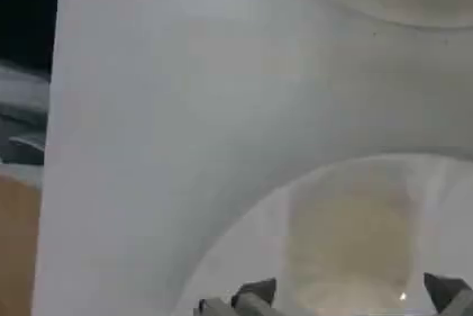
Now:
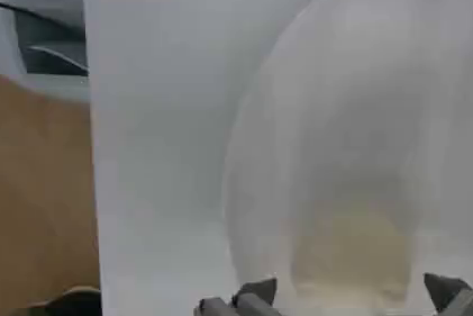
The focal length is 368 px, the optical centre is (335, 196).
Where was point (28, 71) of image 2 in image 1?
[3, 161]
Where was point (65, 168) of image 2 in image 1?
[29, 248]
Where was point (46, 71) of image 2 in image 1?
[19, 160]
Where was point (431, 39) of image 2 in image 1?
[364, 237]
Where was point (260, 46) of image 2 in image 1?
[206, 229]
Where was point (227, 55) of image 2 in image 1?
[175, 236]
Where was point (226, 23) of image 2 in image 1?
[176, 207]
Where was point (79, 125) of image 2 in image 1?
hidden
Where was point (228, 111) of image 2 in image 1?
[172, 288]
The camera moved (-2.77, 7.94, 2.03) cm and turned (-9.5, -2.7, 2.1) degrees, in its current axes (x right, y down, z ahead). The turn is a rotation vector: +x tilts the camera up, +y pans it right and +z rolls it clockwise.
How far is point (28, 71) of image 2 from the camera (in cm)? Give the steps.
Same point in image 1: (3, 161)
Lens distortion: too large to triangulate
Depth ≈ 73.3 cm
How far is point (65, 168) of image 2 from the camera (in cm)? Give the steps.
Same point in image 1: (29, 248)
Lens distortion: too large to triangulate
Depth ≈ 99.2 cm
